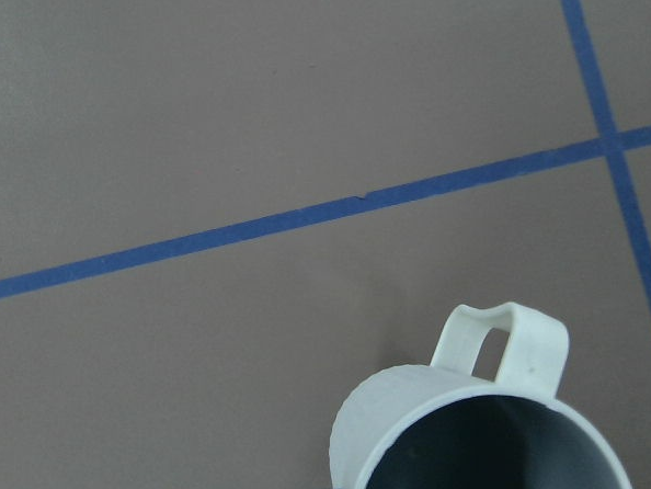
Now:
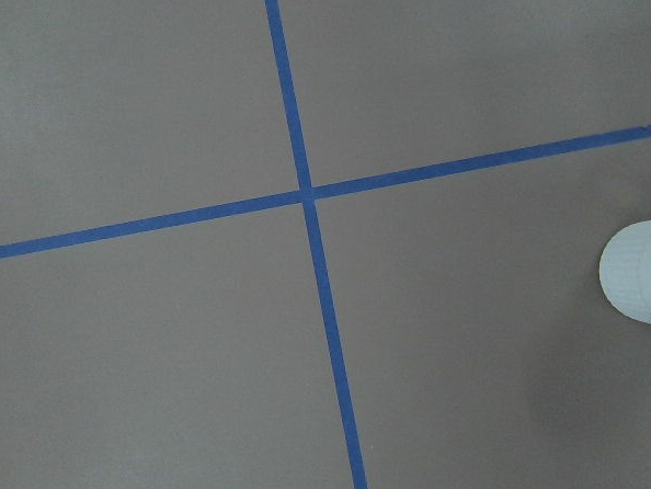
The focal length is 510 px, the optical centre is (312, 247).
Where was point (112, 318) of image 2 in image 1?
out of view
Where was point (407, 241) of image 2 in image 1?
[36, 372]
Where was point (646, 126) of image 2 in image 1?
[366, 194]
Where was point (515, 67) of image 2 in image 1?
[180, 120]
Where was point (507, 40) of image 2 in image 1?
[169, 82]
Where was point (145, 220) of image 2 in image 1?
out of view
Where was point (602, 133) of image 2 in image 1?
[303, 206]
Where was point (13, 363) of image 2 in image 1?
out of view
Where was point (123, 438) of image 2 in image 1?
out of view
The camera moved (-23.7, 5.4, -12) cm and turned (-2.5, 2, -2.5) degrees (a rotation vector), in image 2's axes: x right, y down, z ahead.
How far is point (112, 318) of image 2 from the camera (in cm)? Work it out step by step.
Same point in image 1: out of view, so can't triangulate
Estimated depth ~ 40.3 cm
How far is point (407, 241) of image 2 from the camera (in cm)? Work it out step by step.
Same point in image 1: (36, 372)
Lens distortion: small
Corrected for the turn = (36, 372) rotated by (2.5, -2, 2.5) degrees = (10, 338)
Parallax in x = 10 - 407 = -397 px
Pixels from centre = 10 - 312 = -302 px
Depth = (focal length * move right - pixels from centre * move ahead) / parallax = (510 * (-23.7) - (-302) * (-12)) / (-397) = (-12087 - 3624) / (-397) = -15711 / (-397) = 39.6 cm
